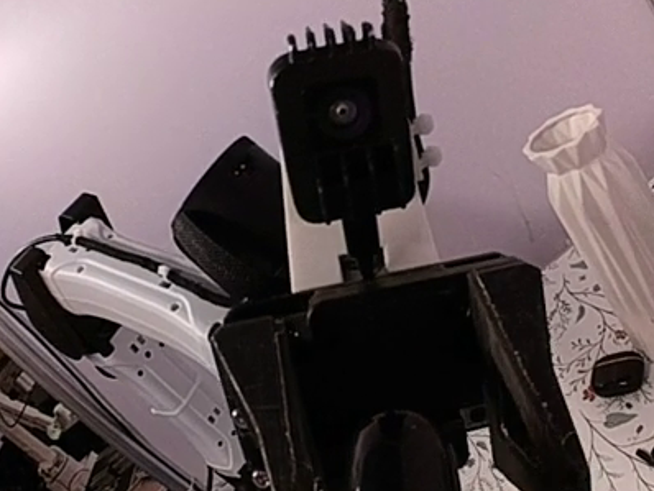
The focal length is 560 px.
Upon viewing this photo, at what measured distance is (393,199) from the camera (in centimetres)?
16.7

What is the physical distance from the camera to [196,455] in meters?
0.83

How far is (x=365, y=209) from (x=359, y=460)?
8.6 centimetres

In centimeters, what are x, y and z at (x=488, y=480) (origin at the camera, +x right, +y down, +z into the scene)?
(15.3, 22.8, 49.4)

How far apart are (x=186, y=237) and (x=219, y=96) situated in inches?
17.86

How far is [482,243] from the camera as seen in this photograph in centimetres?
75.0

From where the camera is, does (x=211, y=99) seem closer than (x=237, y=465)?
No

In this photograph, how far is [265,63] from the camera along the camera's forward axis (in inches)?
25.87

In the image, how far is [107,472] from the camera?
1239 millimetres

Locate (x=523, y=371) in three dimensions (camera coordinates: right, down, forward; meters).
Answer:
(0.047, 0.030, 0.127)

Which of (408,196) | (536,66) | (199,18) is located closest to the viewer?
(408,196)

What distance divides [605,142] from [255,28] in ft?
1.44

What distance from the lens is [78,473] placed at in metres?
1.29

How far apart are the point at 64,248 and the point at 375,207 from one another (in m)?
0.31

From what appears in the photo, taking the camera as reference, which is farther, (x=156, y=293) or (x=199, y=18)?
(x=199, y=18)

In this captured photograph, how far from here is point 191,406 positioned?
1.666 ft

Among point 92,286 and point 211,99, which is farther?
point 211,99

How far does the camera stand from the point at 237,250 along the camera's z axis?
9.77 inches

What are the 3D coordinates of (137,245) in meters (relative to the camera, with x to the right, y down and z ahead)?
(-0.138, -0.001, 0.394)

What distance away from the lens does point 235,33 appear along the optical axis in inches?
25.37

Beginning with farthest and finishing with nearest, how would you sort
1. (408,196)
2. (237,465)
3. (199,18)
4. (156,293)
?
(199,18) > (237,465) > (156,293) > (408,196)

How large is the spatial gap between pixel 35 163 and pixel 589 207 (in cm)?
65.2

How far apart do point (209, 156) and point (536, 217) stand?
1.467 feet
